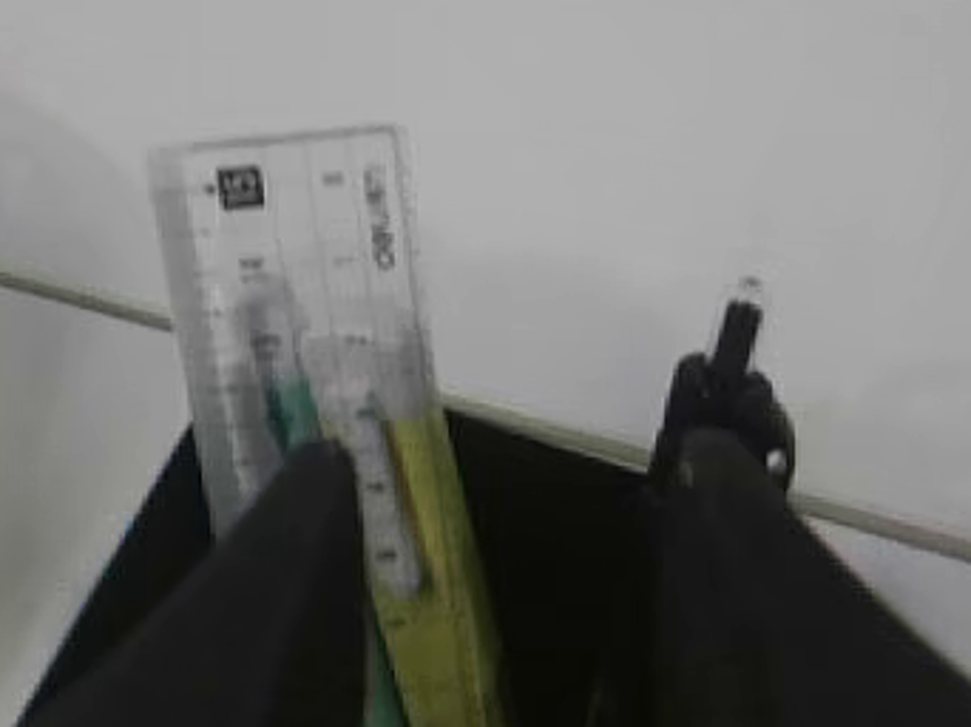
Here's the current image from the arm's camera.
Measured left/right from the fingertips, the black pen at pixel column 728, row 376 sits 3cm to the right.
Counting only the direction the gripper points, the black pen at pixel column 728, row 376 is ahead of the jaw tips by 3cm.
